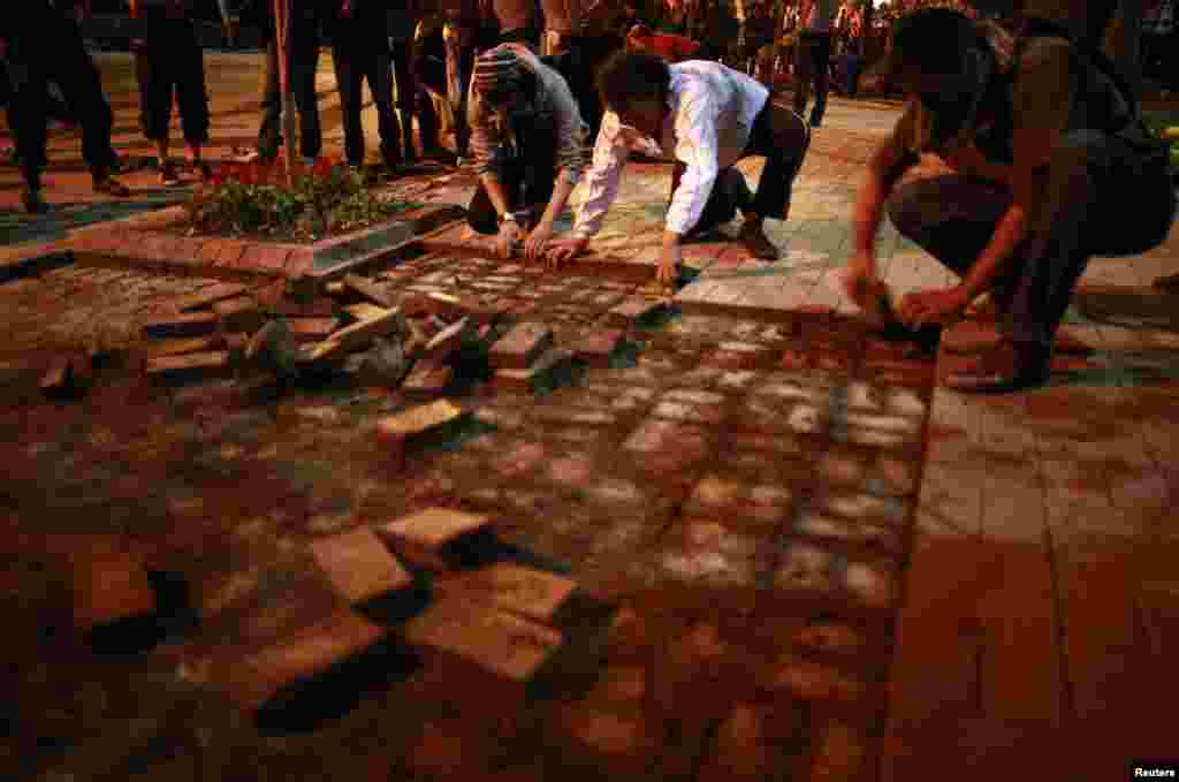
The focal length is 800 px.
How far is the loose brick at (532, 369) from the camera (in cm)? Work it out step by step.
Edge pixels: (493, 383), (573, 353)
Physical size ≈ 31.5 cm
Size in pixels = √((573 − 493)² + (383 − 353)²) = 85 px
Distance = focal length × physical size ÷ size in pixels = 800 × 31.5 ÷ 85 = 296.5 cm
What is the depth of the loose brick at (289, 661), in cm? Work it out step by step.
Edge pixels: (223, 690), (373, 625)
Physical size ≈ 32.5 cm
Size in pixels = √((373 − 223)² + (690 − 625)²) = 163 px
Distance = focal length × physical size ÷ size in pixels = 800 × 32.5 ÷ 163 = 159.5 cm
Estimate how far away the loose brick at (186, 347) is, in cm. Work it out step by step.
Edge pixels: (147, 350), (224, 342)
Physical size ≈ 31.3 cm
Size in pixels = √((224 − 147)² + (350 − 342)²) = 77 px
Distance = focal length × physical size ÷ size in pixels = 800 × 31.3 ÷ 77 = 325.2 cm
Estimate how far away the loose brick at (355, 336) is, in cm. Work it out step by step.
Edge pixels: (310, 354), (401, 312)
Physical size ≈ 41.4 cm
Size in pixels = √((401 − 310)² + (354 − 312)²) = 100 px
Distance = focal length × physical size ÷ size in pixels = 800 × 41.4 ÷ 100 = 331.2 cm
